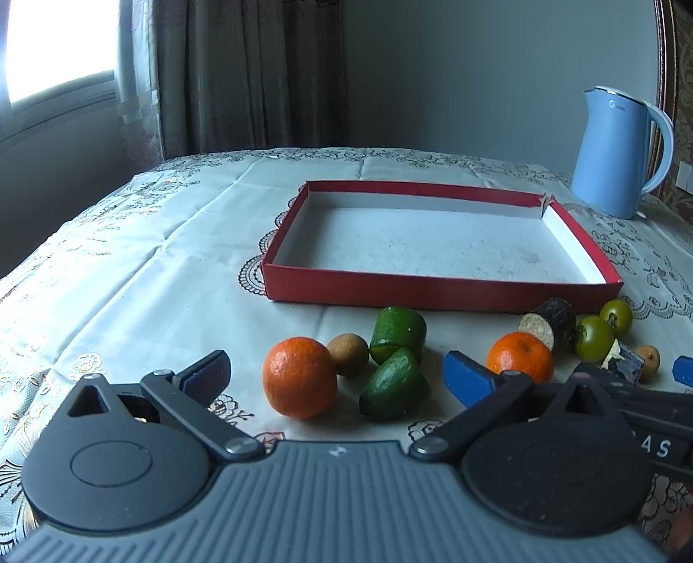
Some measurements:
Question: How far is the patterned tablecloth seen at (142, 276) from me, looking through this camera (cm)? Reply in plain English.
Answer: In camera coordinates, the patterned tablecloth seen at (142, 276) has a depth of 27.8 cm.

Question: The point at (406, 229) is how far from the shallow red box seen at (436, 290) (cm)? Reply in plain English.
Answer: The shallow red box seen at (436, 290) and the point at (406, 229) are 13.1 cm apart.

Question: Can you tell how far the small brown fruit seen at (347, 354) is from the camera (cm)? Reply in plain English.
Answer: The small brown fruit seen at (347, 354) sits 18.1 cm from the camera.

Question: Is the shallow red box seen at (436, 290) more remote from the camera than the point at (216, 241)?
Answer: No

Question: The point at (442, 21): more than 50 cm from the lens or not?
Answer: Yes

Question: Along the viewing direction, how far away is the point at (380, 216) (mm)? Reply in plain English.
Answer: The estimated depth of the point at (380, 216) from the camera is 364 mm.

